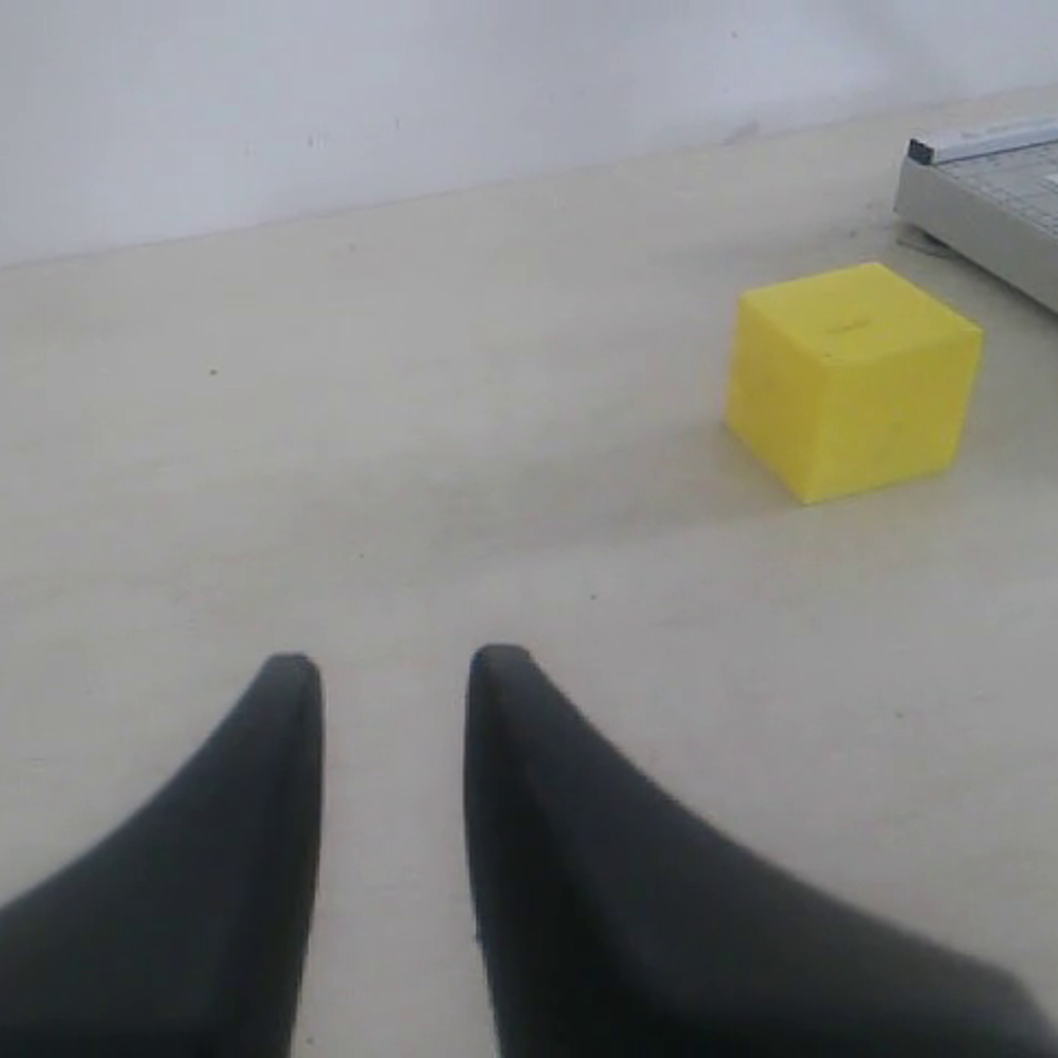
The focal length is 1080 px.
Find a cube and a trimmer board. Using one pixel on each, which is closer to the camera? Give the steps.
Cube: pixel (851, 382), depth ≈ 37.8 cm
Trimmer board: pixel (1017, 199), depth ≈ 51.2 cm
Depths: 37.8 < 51.2
Closer to the camera: cube
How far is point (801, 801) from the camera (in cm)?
30.0
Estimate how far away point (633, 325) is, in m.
0.520
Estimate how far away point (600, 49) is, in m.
0.637
